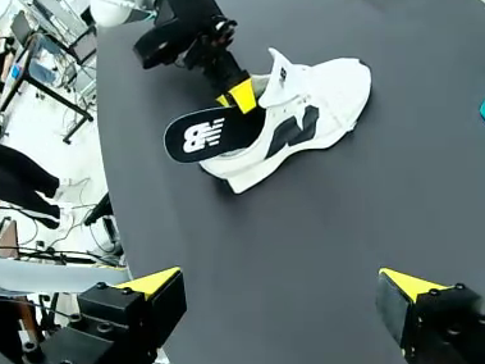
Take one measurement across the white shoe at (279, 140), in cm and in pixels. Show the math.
Actual size ≈ 22.3 cm
Edges: (253, 185), (327, 62)
Size in the image = sqrt((327 - 253)^2 + (185 - 62)^2) = 144 px
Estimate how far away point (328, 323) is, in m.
0.34
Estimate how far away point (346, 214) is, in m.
0.37
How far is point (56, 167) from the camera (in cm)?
166.1
